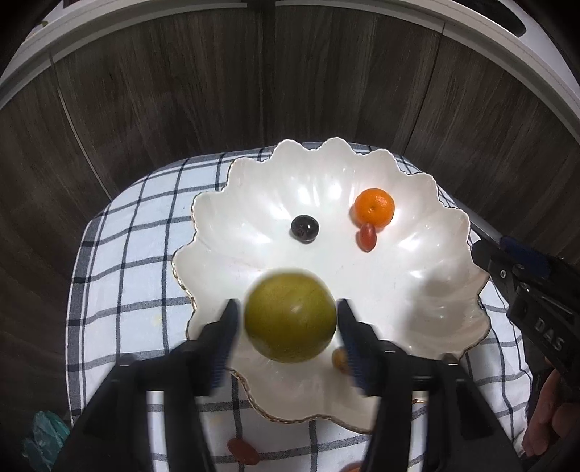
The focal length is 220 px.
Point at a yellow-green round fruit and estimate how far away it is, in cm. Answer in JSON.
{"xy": [290, 320], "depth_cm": 8.6}
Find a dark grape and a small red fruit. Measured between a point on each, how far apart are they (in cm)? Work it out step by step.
Dark grape: pixel (305, 228), depth ≈ 22.2 cm
Small red fruit: pixel (367, 237), depth ≈ 22.1 cm
Difference across the image ≈ 6.6 cm
Depth difference = 22.2 − 22.1 = 0.1 cm
Distance = √(difference across the image² + depth difference²) = √(6.6² + 0.1²) = 6.6 cm
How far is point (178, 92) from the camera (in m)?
0.310
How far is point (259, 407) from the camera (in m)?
0.100
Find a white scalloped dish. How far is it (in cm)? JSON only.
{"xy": [446, 254], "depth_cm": 19.9}
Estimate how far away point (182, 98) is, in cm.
32.6
